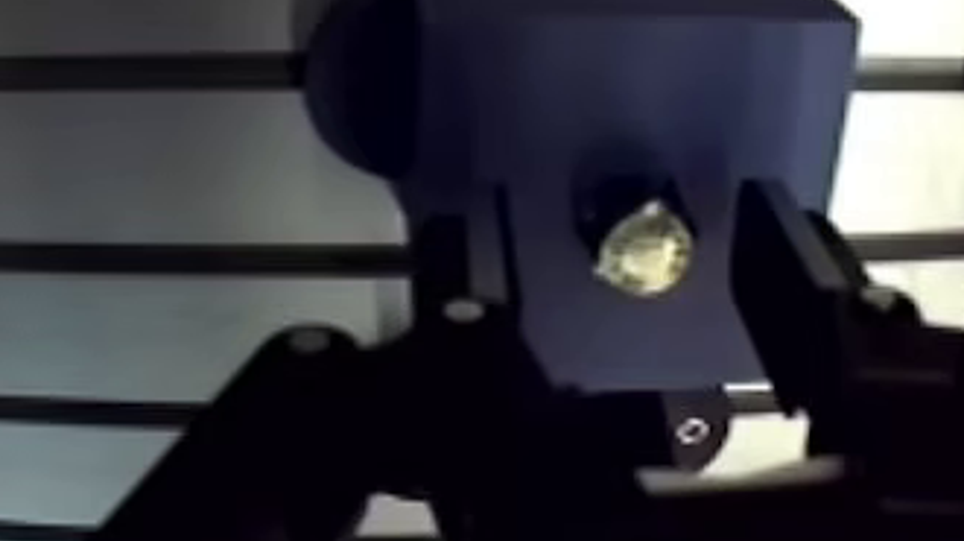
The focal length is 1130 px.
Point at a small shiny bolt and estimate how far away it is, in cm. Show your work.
Position in the image: (644, 252)
Edges: (615, 286), (681, 219)
Span in pixels = √((681 - 615)² + (286 - 219)²) = 94 px
True span ≈ 1.5 cm
Depth = focal length × true span / span in pixels = 1130 × 1.5 / 94 = 18.0 cm
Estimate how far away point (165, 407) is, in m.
0.297
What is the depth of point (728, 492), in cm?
10.5
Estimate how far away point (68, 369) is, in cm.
28.5
